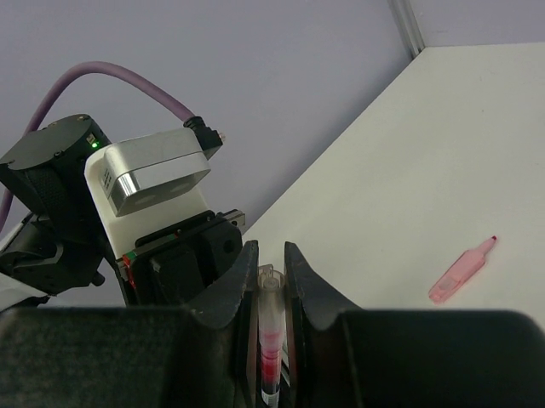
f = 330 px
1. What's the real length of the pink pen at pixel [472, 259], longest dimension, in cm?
12.0 cm
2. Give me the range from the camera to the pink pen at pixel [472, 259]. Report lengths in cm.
42.6 cm
